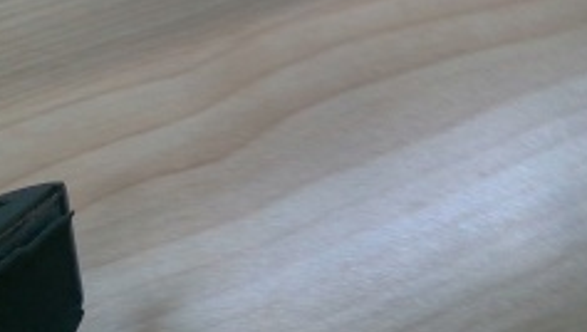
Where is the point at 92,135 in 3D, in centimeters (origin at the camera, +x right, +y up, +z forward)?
(-4.9, 0.7, 13.3)

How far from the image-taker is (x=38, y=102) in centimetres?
13.8

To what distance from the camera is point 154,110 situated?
136mm

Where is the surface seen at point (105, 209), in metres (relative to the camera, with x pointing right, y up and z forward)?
(-0.043, -0.010, 0.123)

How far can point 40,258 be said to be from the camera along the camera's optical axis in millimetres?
79

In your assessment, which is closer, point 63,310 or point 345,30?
point 63,310

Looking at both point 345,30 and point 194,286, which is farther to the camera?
point 345,30

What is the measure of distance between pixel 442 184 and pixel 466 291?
25mm

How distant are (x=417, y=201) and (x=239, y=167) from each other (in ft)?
0.14

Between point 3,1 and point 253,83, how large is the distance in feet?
0.25

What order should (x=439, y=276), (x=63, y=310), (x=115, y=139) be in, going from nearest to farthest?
(x=63, y=310), (x=439, y=276), (x=115, y=139)

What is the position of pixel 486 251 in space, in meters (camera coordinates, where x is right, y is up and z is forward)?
(0.041, -0.018, 0.113)

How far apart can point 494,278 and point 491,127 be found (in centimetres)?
3.7

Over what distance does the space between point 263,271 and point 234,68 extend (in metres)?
0.06

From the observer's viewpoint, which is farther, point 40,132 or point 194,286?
point 40,132

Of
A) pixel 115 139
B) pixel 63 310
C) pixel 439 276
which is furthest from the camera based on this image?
pixel 115 139

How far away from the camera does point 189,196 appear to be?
12.3 cm

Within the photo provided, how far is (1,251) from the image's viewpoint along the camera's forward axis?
0.07 m

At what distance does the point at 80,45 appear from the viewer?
0.481ft

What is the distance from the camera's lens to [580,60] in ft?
0.44

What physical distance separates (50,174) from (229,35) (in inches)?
2.23

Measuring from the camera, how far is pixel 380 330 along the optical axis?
10.6cm

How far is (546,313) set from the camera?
10.6cm
